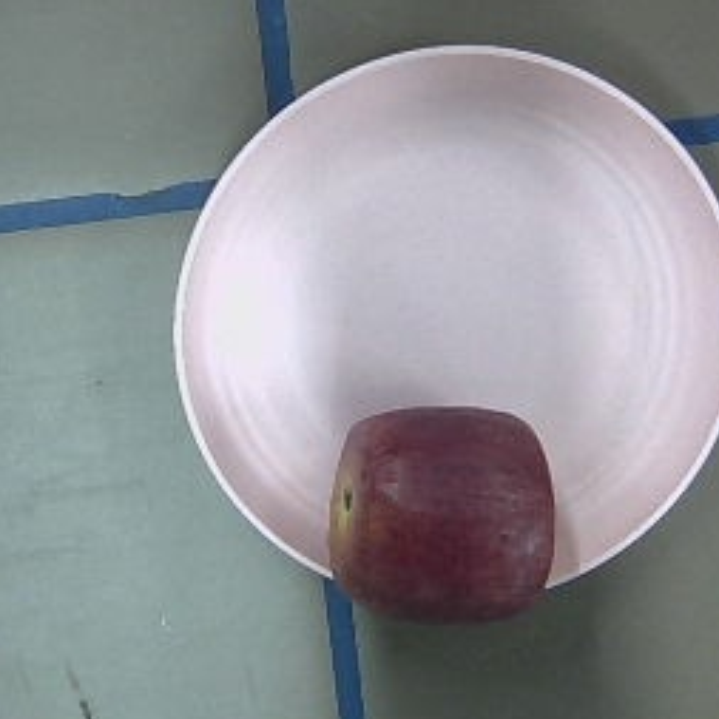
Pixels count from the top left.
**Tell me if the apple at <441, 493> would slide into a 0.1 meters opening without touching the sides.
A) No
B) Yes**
B

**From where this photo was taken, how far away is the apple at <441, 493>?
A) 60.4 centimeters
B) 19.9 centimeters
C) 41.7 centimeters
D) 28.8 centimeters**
C

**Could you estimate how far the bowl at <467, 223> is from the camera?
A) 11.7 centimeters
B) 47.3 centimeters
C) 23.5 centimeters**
B

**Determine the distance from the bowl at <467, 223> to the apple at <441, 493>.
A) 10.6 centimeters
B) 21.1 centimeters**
A

